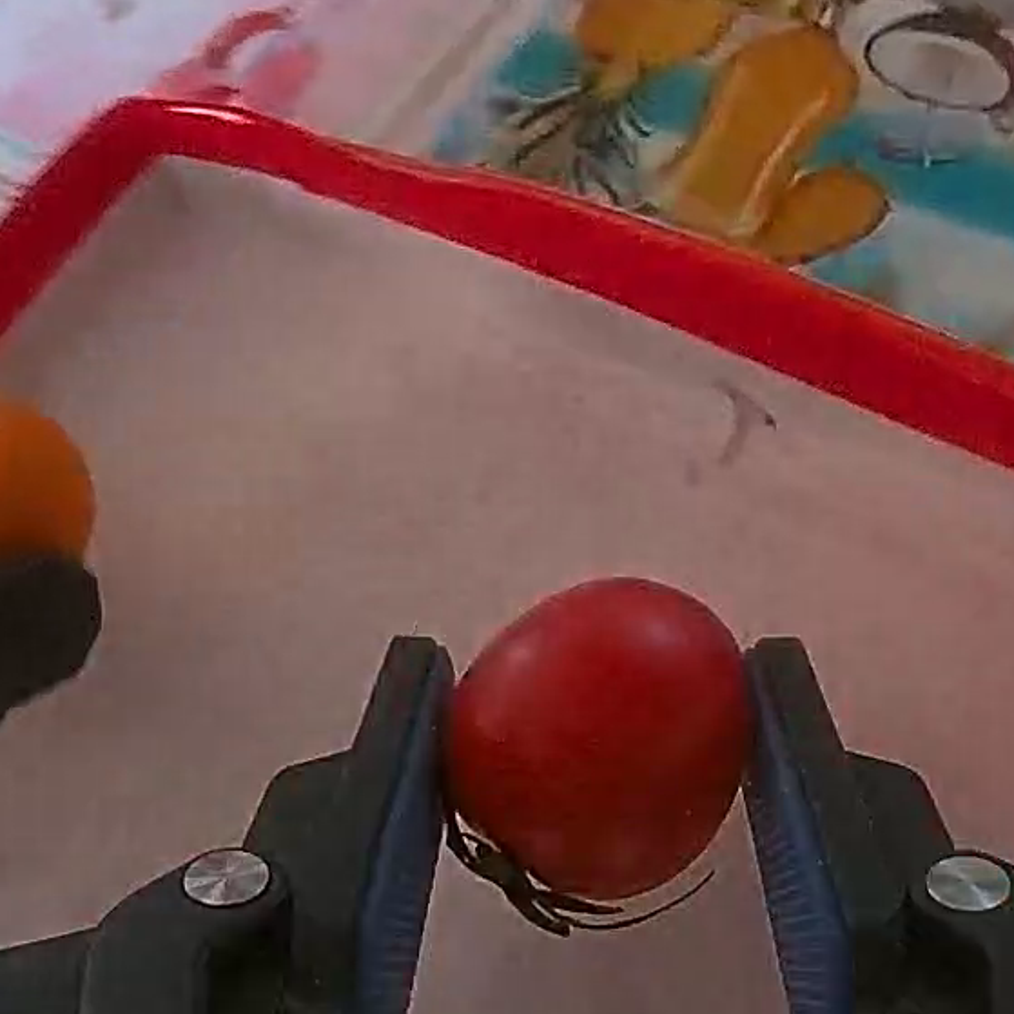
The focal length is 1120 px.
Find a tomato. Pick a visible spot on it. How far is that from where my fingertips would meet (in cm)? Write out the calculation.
Where the fingertips would meet: pixel (591, 687), depth ≈ 12.9 cm
Tomato: pixel (601, 739), depth ≈ 10.3 cm
Ahead = object depth − fingertip depth = 10.3 − 12.9 = -2.6 cm
Right of the fingertips ≈ 0.1 cm
Down from the fingertips ≈ -0.2 cm
Straight-line distance = √(ahead² + right² + down²) = √((-2.6)² + 0.1² + (-0.2)²) = 2.6 cm
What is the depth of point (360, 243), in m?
0.193
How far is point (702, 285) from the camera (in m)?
0.156
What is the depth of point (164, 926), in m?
0.070
